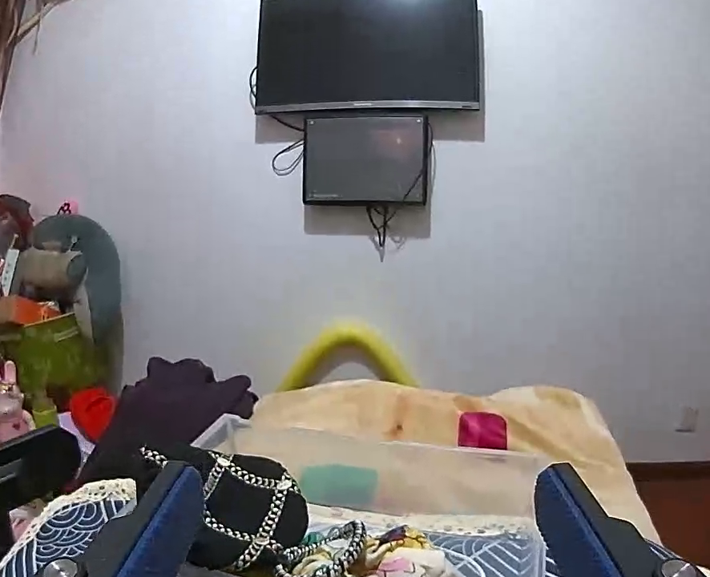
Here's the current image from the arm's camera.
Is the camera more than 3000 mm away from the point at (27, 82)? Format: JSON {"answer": false}
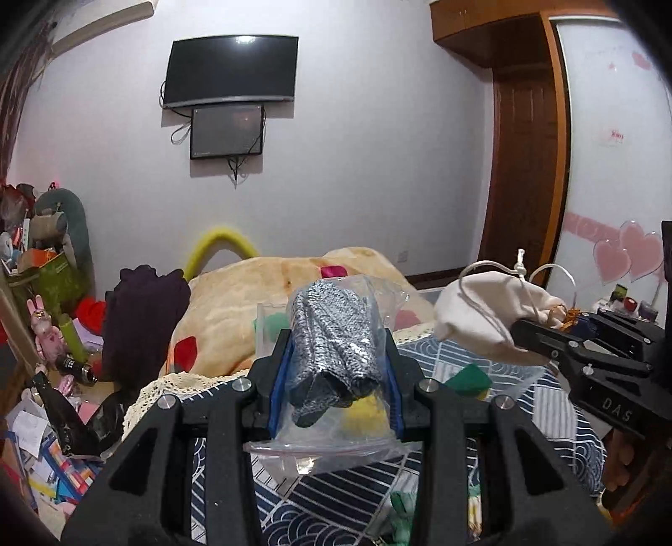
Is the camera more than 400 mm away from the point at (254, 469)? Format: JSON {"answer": false}
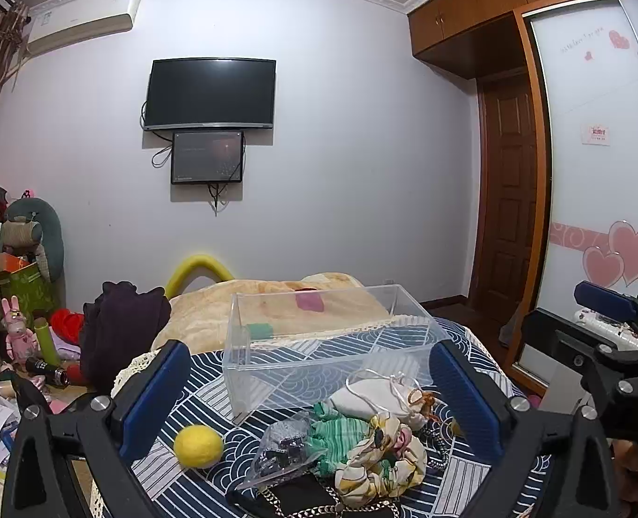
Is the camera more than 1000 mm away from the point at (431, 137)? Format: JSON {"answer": true}
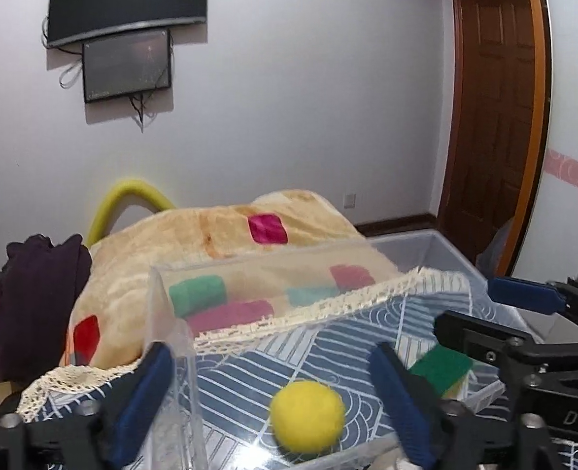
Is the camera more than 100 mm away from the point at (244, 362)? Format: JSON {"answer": true}
